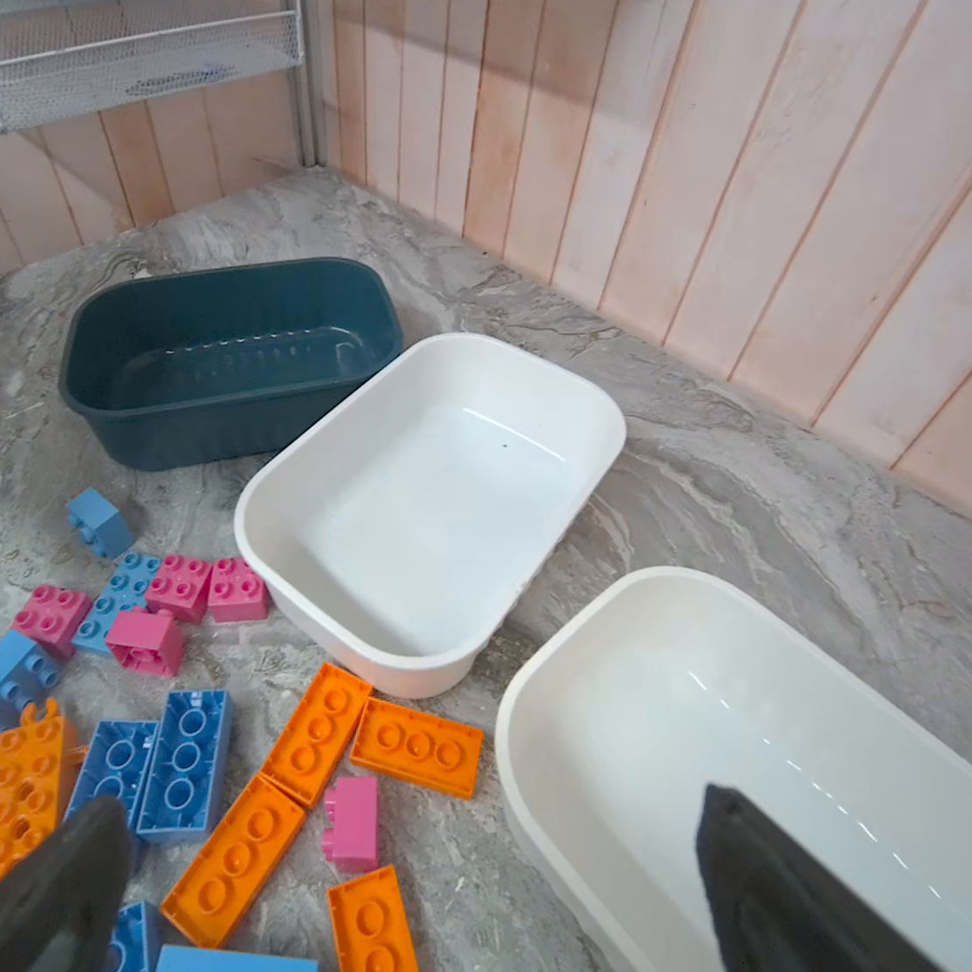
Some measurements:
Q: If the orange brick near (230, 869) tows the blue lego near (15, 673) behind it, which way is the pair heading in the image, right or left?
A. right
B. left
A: A
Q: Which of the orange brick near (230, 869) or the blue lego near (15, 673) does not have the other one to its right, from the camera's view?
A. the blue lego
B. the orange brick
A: B
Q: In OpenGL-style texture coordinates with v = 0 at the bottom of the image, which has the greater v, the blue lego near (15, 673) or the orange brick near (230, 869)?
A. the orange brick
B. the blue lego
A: B
